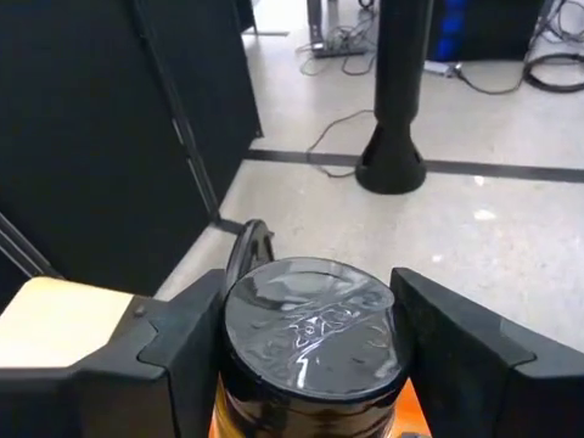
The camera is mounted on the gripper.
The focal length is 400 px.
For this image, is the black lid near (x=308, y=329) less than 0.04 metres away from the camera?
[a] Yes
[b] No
[b]

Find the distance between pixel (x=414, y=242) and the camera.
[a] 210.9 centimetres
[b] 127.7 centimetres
[b]

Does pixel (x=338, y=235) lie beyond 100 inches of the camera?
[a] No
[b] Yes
[a]

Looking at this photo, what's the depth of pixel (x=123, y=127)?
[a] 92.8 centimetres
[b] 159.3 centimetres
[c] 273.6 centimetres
[a]

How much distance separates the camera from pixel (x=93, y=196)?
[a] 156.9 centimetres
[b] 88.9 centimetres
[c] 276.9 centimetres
[b]

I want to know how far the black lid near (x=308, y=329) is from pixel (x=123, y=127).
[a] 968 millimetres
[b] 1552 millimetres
[a]

